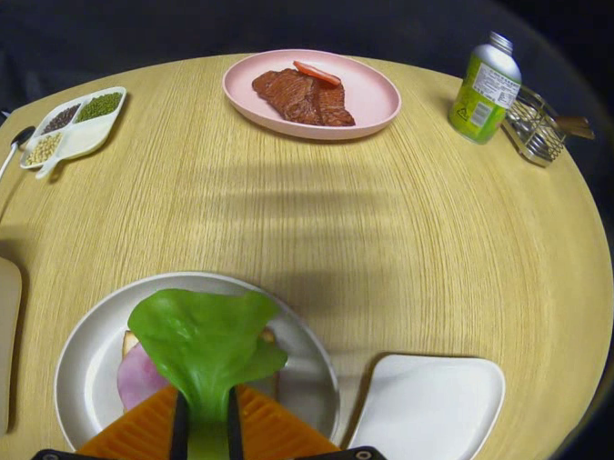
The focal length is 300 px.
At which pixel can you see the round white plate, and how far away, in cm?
(87,364), 15.9 cm

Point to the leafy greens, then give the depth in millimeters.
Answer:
(205, 336), 130 millimeters

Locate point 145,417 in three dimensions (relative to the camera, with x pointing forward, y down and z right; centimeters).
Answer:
(8.0, 8.3, -5.6)

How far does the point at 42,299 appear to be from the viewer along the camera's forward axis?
7.59 inches

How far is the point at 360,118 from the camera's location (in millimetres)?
328

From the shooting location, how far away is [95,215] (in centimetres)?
24.5

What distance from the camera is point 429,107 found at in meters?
0.367

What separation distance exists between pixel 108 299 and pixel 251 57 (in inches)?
15.59

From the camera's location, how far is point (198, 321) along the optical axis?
0.135m

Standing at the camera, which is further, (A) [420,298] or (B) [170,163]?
(B) [170,163]

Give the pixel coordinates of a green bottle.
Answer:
(484, 89)

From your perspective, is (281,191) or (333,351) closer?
(333,351)

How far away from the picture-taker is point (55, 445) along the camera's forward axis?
4.73 inches

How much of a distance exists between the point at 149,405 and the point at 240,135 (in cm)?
30.0

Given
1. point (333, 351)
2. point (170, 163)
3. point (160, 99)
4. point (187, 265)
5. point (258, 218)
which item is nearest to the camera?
point (333, 351)

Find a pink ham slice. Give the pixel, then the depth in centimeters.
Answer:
[138,377], 14.7 centimeters

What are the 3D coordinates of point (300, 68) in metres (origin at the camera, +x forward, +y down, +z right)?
(0.312, -0.221, 0.011)

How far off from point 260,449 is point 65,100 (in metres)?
0.633

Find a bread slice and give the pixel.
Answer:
[130, 343]

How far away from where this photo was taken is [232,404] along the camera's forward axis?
104 mm

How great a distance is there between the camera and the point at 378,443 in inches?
6.35

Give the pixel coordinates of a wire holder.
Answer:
(535, 129)

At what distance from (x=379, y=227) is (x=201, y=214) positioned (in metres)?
0.158
